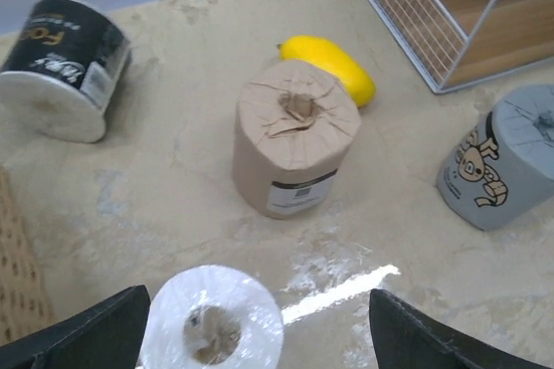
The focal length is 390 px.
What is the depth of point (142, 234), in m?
0.40
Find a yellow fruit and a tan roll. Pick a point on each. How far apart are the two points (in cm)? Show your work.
Yellow fruit: at (316, 50), depth ≈ 43.8 cm
Tan roll: at (298, 116), depth ≈ 33.4 cm
Difference in the image plane ≈ 10.8 cm
Depth difference = 43.8 - 33.4 = 10.4 cm
Straight-line distance = √(difference in the image plane² + depth difference²) = √(10.8² + 10.4²) = 15.0 cm
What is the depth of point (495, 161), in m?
0.35
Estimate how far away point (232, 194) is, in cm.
42.3
